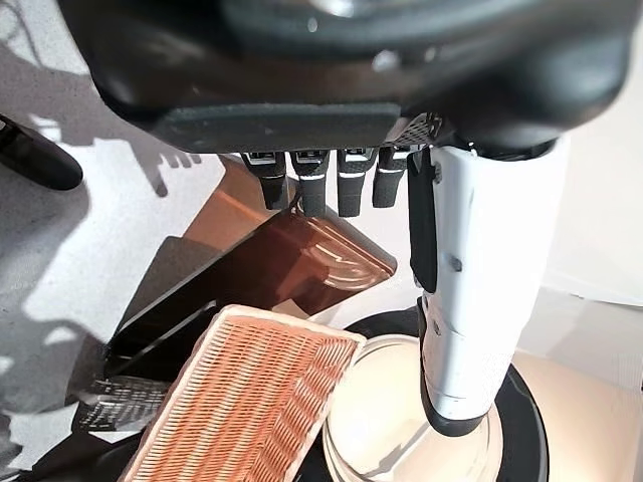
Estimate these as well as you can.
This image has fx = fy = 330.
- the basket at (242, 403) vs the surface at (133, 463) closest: surface at (133, 463)
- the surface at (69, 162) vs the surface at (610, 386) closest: surface at (69, 162)
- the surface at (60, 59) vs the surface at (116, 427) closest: surface at (60, 59)
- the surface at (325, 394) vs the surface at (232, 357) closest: surface at (232, 357)
